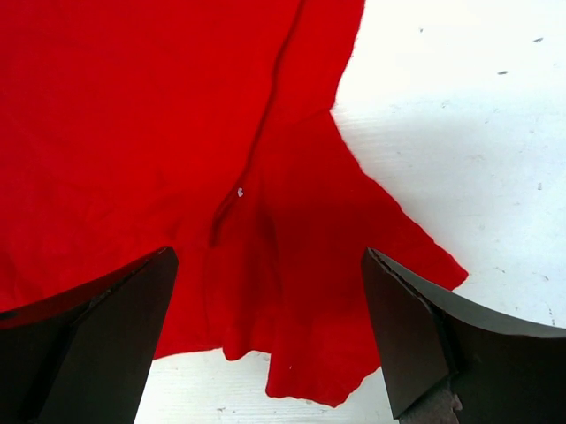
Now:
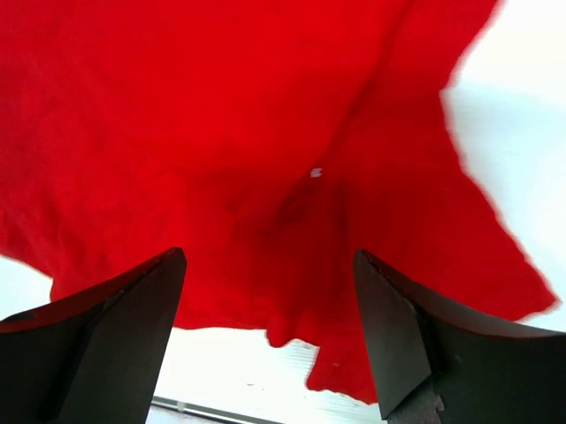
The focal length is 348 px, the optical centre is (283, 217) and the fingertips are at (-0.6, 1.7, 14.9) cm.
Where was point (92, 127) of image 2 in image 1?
[39, 179]
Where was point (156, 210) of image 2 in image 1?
[105, 247]
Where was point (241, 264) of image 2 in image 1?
[190, 286]
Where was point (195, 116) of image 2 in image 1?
[129, 157]
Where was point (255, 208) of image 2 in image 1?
[193, 230]
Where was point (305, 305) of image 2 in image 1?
[253, 316]
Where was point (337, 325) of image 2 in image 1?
[284, 330]
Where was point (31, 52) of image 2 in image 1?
out of view
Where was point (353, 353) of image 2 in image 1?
[304, 355]
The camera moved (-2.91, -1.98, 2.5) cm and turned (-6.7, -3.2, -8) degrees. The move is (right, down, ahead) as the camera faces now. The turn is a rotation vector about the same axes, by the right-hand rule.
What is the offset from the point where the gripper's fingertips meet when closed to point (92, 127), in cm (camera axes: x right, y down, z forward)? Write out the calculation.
Match in image 1: (39, 179)
Lens distortion: small, but the point shifts too little to triangulate reliably
Depth ≈ 20.8 cm
Right of the camera ≈ -11.6 cm
Down from the camera ≈ -5.4 cm
Offset = (right, down, depth) - fingertips = (-11.6, -5.4, 20.8) - (-0.6, 1.7, 14.9) = (-11.0, -7.1, 5.9) cm
If I closed now, would that point be between the fingertips? no
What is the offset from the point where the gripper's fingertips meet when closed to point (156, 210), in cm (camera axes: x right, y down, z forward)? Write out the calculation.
Match in image 1: (105, 247)
Lens distortion: small
Without the rotation = (105, 247) rotated by (6.7, 3.2, 8) degrees = (129, 183)
Parallax in x = 129 - 156 = -27 px
Pixels from centre = 129 - 283 = -154 px
Depth = (focal length · move right - pixels from centre · move ahead) / parallax = (348 · (-2.91) - (-154) · 2.5) / (-27) = (-1012.68 - (-385)) / (-27) = -627.68 / (-27) = 23.2 cm
Right of the camera = (x - centre x) · depth / focal length = (156 - 283) · 23.2 / 348 = -8.5 cm
Down from the camera = (y - centre y) · depth / focal length = (210 - 217) · 23.2 / 348 = -0.5 cm
Offset = (right, down, depth) - fingertips = (-8.5, -0.5, 23.2) - (-0.6, 1.7, 14.9) = (-7.9, -2.2, 8.3) cm
If I closed now, would that point be between the fingertips? no
